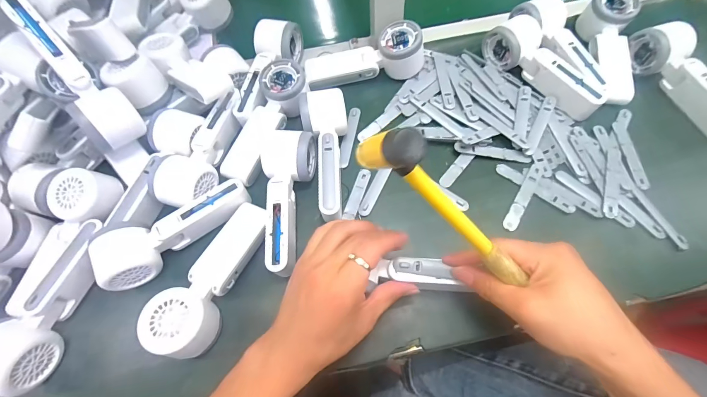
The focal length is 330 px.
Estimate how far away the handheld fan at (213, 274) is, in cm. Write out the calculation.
Edges: (267, 218), (142, 347)
True size ≈ 18.9 cm
Size in pixels = √((267 - 142)² + (347 - 218)²) = 180 px
Depth = focal length × true size / size in pixels = 330 × 18.9 / 180 = 34.6 cm
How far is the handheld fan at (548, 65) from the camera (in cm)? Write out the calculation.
Edges: (492, 28), (603, 104)
True size ≈ 17.5 cm
Size in pixels = √((603 - 492)² + (104 - 28)²) = 135 px
Depth = focal length × true size / size in pixels = 330 × 17.5 / 135 = 42.8 cm
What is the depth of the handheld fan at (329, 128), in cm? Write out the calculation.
Edges: (318, 90), (341, 217)
True size ≈ 15.3 cm
Size in pixels = √((341 - 318)² + (217 - 90)²) = 129 px
Depth = focal length × true size / size in pixels = 330 × 15.3 / 129 = 39.1 cm
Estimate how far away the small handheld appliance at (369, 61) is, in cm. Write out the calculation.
Edges: (304, 63), (423, 49)
True size ≈ 16.6 cm
Size in pixels = √((423 - 304)² + (63 - 49)²) = 120 px
Depth = focal length × true size / size in pixels = 330 × 16.6 / 120 = 45.7 cm
